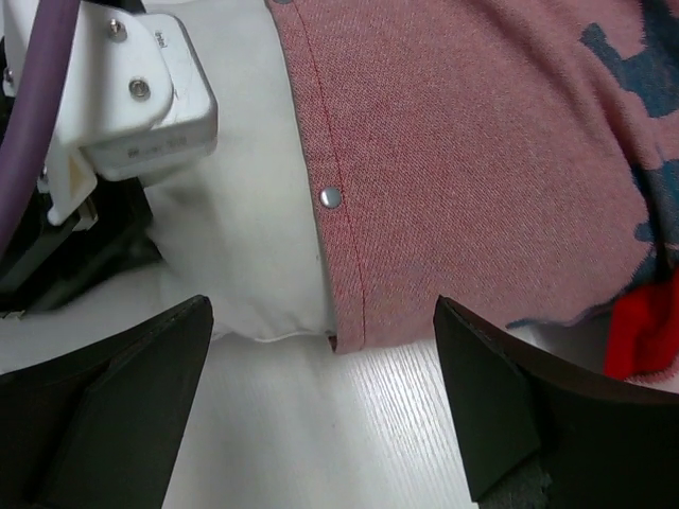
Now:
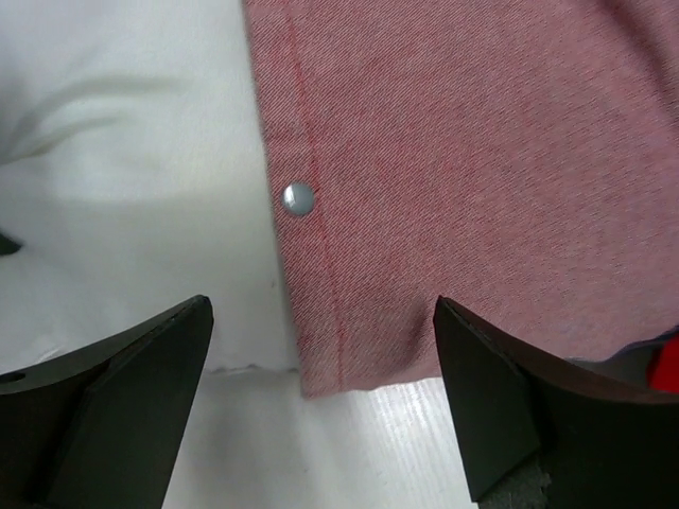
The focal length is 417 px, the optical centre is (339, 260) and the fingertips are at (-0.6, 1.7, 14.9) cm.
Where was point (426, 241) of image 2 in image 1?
[419, 222]
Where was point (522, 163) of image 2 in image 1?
[481, 168]
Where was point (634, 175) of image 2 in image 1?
[563, 172]
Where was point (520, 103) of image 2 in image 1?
[476, 128]
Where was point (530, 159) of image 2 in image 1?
[487, 165]
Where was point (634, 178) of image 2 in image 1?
[563, 174]
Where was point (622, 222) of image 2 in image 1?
[559, 205]
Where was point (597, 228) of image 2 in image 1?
[541, 210]
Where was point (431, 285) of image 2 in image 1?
[423, 250]
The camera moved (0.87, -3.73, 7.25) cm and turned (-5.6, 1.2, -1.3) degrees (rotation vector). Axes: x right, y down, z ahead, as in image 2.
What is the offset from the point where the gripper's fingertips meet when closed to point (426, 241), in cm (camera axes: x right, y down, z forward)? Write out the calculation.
In image 1: (419, 222)
Lens distortion: small
Corrected for the turn = (419, 222) rotated by (5.6, -1.2, 1.3) degrees = (412, 182)
Shift in y = 182 - 241 = -59 px
Pixels from centre = 182 - 260 = -78 px
Depth = (focal length * move down - pixels from centre * move ahead) / shift = (417 * (-3.73) - (-78) * 7.25) / (-59) = (-1555.41 - (-565.5)) / (-59) = -989.91 / (-59) = 16.8 cm
Right of the camera = (x - centre x) * depth / focal length = (426 - 339) * 16.8 / 417 = 3.5 cm
Down from the camera = (y - centre y) * depth / focal length = (241 - 260) * 16.8 / 417 = -0.8 cm
From the fingertips = (right, down, depth) - fingertips = (3.5, -0.8, 16.8) - (-0.6, 1.7, 14.9) = (4.1, -2.5, 1.9) cm
Would closing now pinch that exact spot? no
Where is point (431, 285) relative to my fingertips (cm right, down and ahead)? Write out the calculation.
In image 1: (423, 250)
Lens distortion: small
Corrected for the turn = (423, 250) rotated by (5.6, -1.2, 1.3) degrees = (415, 211)
Shift in y = 211 - 285 = -74 px
Pixels from centre = 211 - 260 = -49 px
Depth = (focal length * move down - pixels from centre * move ahead) / shift = (417 * (-3.73) - (-49) * 7.25) / (-74) = (-1555.41 - (-355.25)) / (-74) = -1200.16 / (-74) = 16.2 cm
Right of the camera = (x - centre x) * depth / focal length = (431 - 339) * 16.2 / 417 = 3.6 cm
Down from the camera = (y - centre y) * depth / focal length = (285 - 260) * 16.2 / 417 = 1.0 cm
From the fingertips = (right, down, depth) - fingertips = (3.6, 1.0, 16.2) - (-0.6, 1.7, 14.9) = (4.2, -0.7, 1.3) cm
Would closing now pinch that exact spot? maybe
